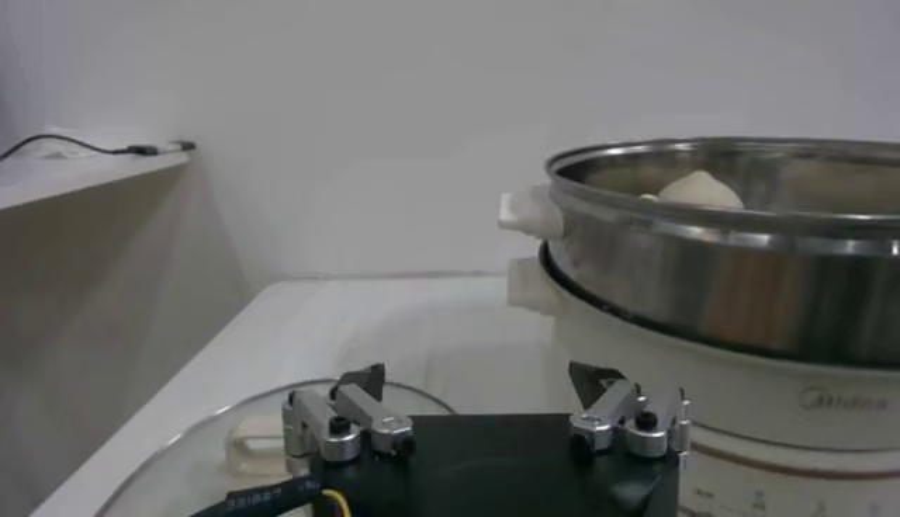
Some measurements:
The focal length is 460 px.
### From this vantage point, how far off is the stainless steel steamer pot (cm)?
Close to 20.5 cm.

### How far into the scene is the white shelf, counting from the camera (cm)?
About 46.2 cm.

